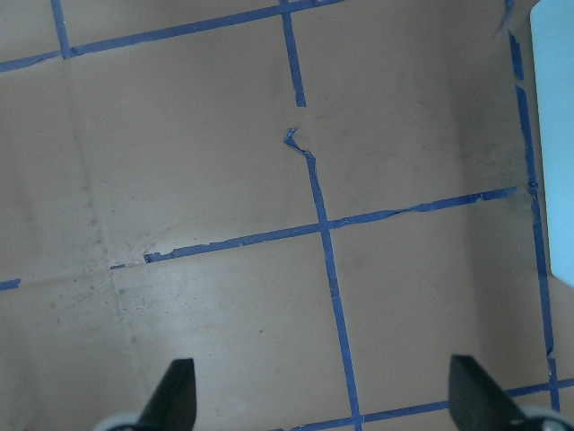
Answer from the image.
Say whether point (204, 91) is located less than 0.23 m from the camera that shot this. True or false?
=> false
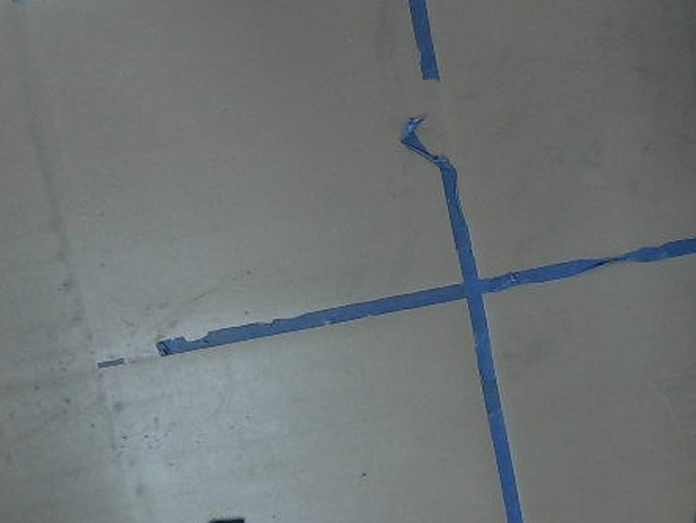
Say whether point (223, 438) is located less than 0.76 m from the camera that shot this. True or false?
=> true
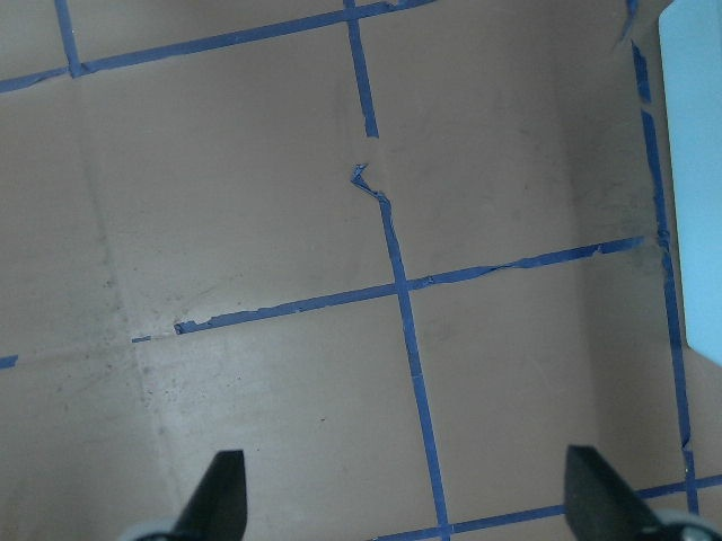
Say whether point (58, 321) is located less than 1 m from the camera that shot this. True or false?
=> true
